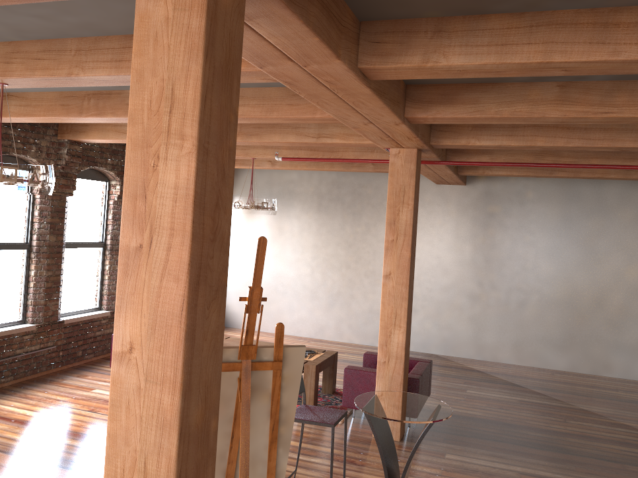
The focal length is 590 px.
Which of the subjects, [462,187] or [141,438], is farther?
[462,187]

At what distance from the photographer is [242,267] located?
39.2 feet

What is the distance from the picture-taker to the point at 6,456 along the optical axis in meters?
5.23

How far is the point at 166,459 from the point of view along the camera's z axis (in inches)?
79.2

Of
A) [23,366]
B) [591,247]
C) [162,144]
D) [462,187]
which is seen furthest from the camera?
[462,187]

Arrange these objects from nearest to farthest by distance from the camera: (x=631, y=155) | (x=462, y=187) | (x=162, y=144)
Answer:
(x=162, y=144)
(x=631, y=155)
(x=462, y=187)

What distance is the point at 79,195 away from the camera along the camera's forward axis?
8.45 meters

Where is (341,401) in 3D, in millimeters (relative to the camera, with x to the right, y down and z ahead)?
(284, 2034, 7412)

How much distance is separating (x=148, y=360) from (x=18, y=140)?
6087 millimetres

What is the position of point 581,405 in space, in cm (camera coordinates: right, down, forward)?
(355, 224, 803)

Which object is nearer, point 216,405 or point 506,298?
point 216,405

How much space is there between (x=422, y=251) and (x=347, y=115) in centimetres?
655

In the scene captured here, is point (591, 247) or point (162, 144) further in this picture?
point (591, 247)

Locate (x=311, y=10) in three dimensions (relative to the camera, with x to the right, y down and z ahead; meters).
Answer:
(-0.03, -1.02, 2.56)

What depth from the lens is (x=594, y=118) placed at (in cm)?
430

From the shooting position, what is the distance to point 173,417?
78.9 inches

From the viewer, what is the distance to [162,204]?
2017 millimetres

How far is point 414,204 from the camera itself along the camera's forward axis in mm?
6162

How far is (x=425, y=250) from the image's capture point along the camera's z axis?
1076 cm

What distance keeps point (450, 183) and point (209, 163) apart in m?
8.83

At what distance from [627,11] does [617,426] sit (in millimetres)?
5880

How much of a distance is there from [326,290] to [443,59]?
8475 millimetres

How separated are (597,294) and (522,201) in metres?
1.96
